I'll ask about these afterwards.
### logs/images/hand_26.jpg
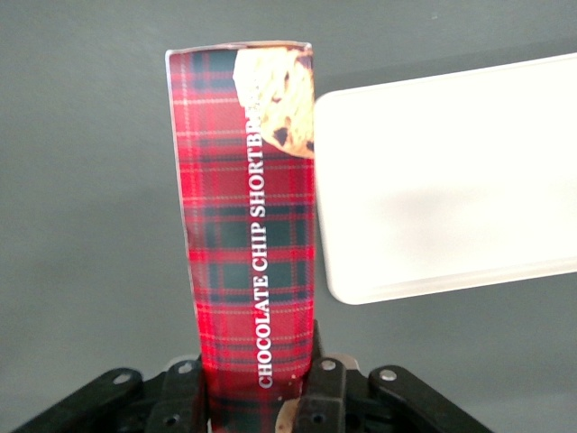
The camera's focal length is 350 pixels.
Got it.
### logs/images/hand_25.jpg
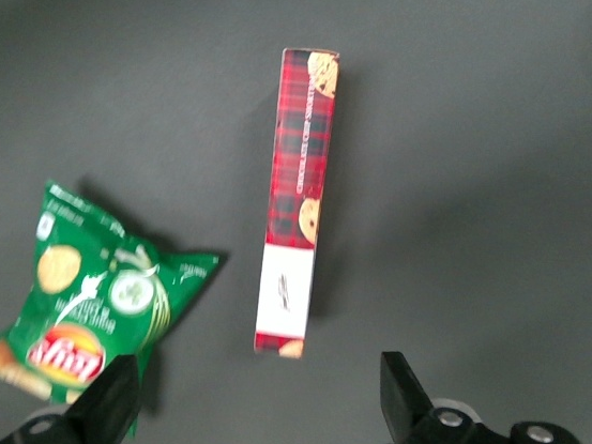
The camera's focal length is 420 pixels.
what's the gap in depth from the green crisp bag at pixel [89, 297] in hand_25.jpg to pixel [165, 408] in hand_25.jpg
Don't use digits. Four inches
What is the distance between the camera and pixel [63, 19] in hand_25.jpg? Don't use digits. Fifteen inches
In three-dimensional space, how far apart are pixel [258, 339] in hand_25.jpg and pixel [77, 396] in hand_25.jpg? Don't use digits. Seven inches
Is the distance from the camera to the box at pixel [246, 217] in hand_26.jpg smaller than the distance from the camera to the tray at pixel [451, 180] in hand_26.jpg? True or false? True
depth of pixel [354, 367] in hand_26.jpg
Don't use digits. Five inches
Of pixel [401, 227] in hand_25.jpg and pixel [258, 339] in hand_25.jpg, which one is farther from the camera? Pixel [401, 227] in hand_25.jpg
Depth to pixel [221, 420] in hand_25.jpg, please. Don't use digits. Seventeen inches
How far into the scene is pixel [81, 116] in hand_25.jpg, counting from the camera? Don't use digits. Fifteen inches
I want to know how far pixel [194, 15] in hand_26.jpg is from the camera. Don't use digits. Fifteen inches
